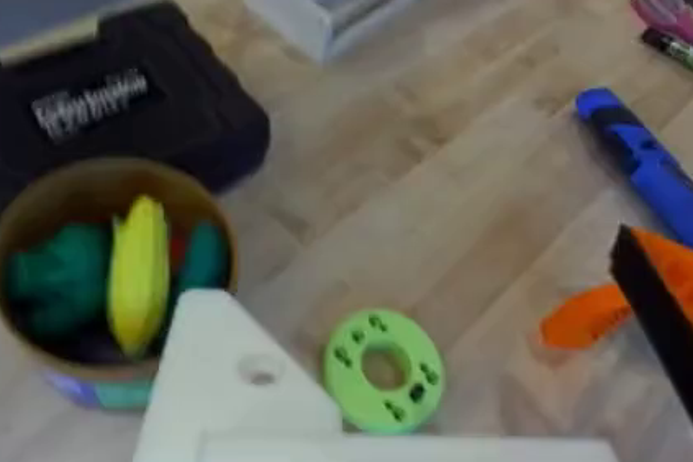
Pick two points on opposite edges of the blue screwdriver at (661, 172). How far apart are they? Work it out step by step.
Actual size ~ 4.6 cm
Edges: (639, 193), (676, 160)
Size in pixels = sqrt((676 - 639)**2 + (193 - 160)**2) = 50 px
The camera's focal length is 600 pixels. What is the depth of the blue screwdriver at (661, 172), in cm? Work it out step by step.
Depth = focal length * actual size / size in pixels = 600 * 4.6 / 50 = 55.2 cm
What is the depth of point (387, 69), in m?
0.626
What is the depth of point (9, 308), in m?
0.331
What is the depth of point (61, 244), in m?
0.344
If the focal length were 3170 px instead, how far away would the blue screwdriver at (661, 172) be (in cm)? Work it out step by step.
Depth = focal length * actual size / size in pixels = 3170 * 4.6 / 50 = 291.6 cm
